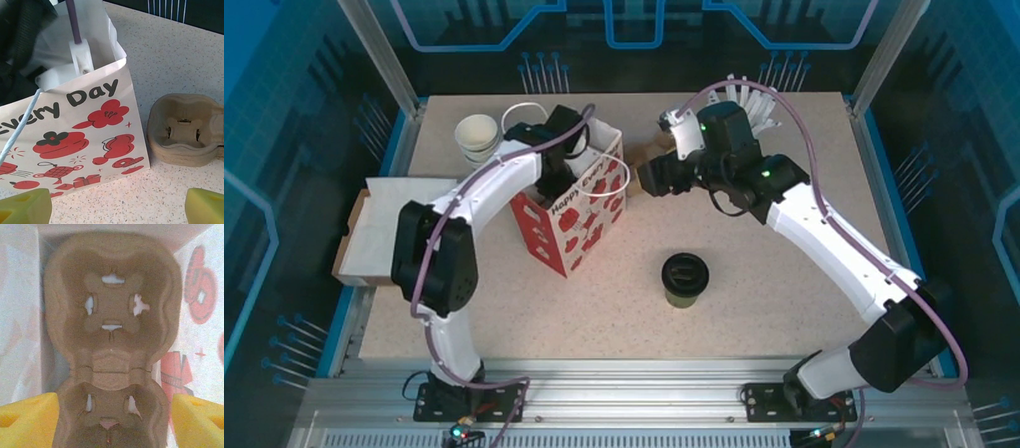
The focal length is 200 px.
[request] How far across, left or right, is the spare carrier near x=210, y=129 from the jaws? Give it in m. Return JSON. Positive means left.
[reply] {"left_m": -0.134}
[request] What is the depth gap between the gripper fingertips and the spare carrier near x=210, y=129, along the approach direction only? Give it in m. Return JSON.
[reply] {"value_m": 0.181}
